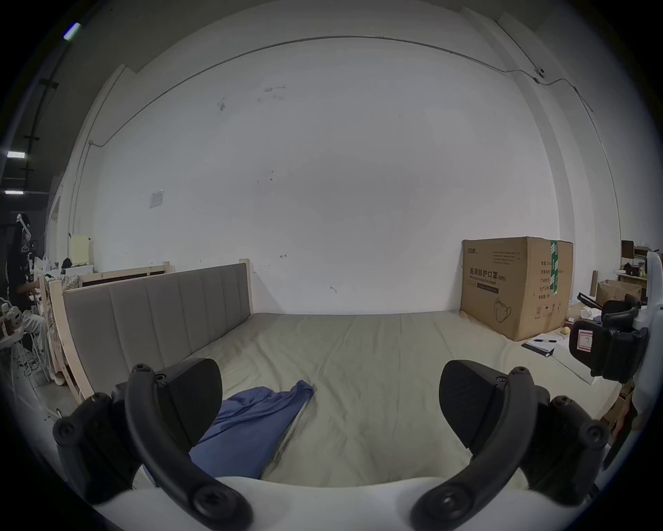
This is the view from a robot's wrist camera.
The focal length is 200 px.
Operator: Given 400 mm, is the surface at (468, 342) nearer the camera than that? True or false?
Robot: false
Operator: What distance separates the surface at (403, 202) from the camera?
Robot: ~1192 mm
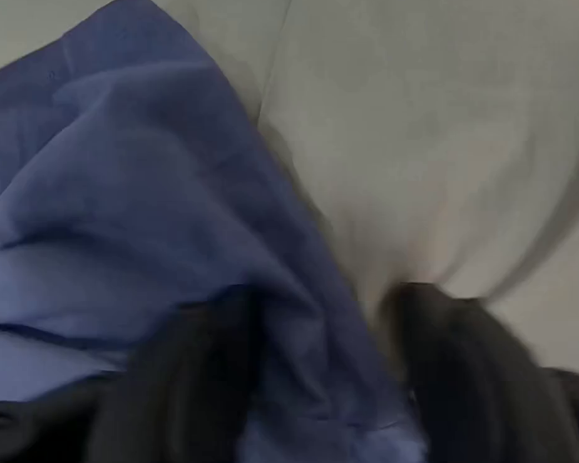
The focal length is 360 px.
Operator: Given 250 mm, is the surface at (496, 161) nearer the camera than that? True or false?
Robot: true
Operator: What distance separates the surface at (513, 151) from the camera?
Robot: ~107 mm
